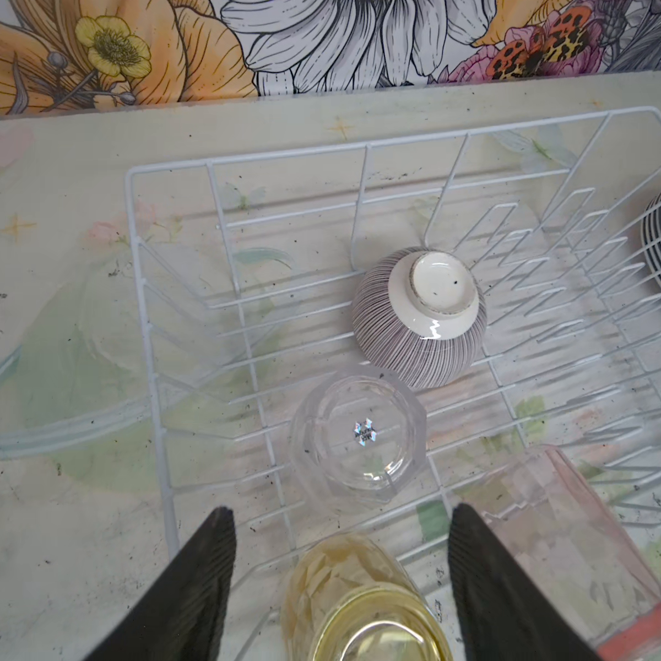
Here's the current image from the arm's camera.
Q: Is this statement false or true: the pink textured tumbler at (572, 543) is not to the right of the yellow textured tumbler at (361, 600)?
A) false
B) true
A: A)
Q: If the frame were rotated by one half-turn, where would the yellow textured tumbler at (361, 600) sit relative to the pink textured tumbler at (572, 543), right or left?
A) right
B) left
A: A)
